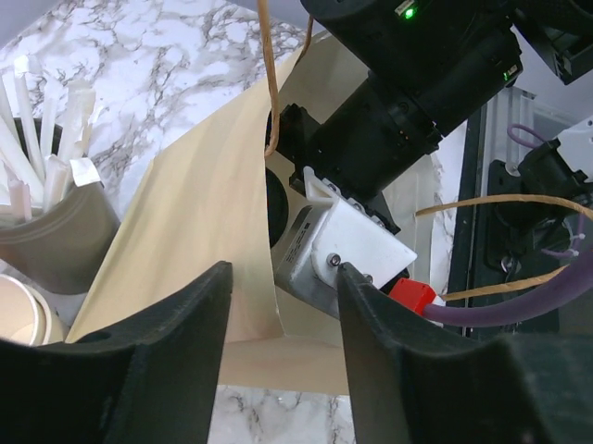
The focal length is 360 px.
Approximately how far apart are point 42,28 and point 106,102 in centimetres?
18.2

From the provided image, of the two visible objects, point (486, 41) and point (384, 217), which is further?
point (384, 217)

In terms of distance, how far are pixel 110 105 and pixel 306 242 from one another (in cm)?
48.0

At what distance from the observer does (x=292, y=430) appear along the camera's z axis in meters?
0.368

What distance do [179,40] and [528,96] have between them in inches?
25.56

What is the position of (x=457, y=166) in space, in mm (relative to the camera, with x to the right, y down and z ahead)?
(254, -95, 579)

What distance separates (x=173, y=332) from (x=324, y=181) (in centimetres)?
13.1

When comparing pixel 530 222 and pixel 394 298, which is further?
pixel 530 222

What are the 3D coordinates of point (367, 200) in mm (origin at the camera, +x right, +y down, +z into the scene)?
(41, -16, 219)

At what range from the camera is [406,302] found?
153 millimetres

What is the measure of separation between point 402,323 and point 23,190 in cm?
24.2

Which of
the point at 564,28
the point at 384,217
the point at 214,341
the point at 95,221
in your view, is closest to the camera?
the point at 214,341

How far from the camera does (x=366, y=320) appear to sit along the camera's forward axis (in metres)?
0.088

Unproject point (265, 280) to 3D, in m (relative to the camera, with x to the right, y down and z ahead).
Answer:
(-0.013, 0.022, 0.146)

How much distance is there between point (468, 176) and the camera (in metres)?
0.575

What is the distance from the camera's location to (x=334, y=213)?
155 millimetres

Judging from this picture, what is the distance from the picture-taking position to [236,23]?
2.104 feet

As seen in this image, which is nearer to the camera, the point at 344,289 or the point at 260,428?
the point at 344,289

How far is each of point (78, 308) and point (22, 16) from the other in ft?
1.548

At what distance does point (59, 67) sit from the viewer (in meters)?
0.526

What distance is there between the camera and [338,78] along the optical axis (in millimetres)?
268

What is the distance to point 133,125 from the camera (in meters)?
0.503

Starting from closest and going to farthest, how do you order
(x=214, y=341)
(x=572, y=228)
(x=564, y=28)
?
(x=214, y=341) < (x=564, y=28) < (x=572, y=228)
